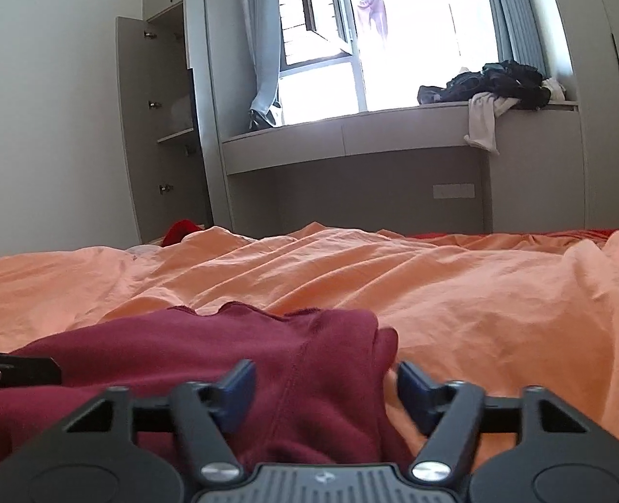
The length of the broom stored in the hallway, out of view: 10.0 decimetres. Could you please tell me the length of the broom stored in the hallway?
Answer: 10.0 decimetres
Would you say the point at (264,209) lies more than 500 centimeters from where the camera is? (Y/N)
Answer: N
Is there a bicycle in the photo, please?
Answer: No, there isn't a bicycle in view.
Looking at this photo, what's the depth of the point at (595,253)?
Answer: Approximately 29 centimeters.
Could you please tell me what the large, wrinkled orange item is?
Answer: It looks like a bed covering, such as a sheet or duvet.
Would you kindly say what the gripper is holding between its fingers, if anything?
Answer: Nothing is clearly held.
